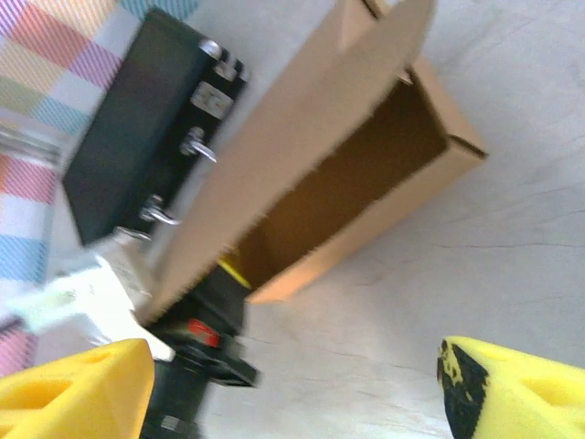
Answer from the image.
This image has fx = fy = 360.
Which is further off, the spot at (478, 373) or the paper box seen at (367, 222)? The paper box seen at (367, 222).
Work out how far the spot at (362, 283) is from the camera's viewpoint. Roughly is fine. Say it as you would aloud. Twenty-seven centimetres.
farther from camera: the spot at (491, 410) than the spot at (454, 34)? No.
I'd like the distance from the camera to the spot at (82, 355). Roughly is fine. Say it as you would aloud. Eight centimetres.
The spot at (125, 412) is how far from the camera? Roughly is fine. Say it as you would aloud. Eight centimetres.
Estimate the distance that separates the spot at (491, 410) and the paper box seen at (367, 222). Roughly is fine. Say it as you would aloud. Seventeen centimetres.
